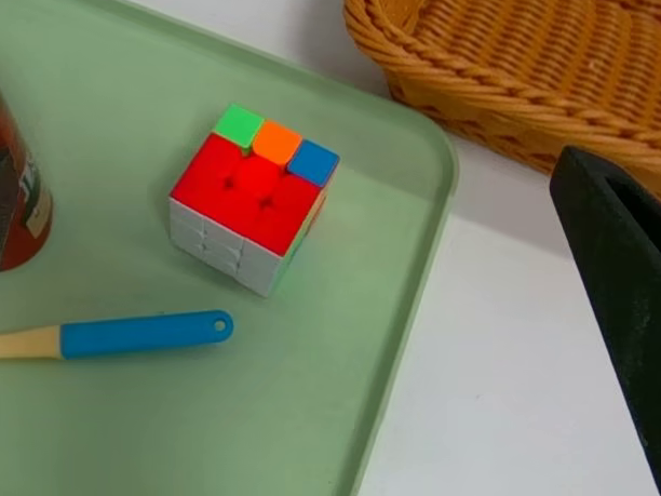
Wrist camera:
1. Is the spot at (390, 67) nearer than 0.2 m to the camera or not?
no
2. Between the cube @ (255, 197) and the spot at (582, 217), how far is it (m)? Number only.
0.194
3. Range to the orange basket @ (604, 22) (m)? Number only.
0.428
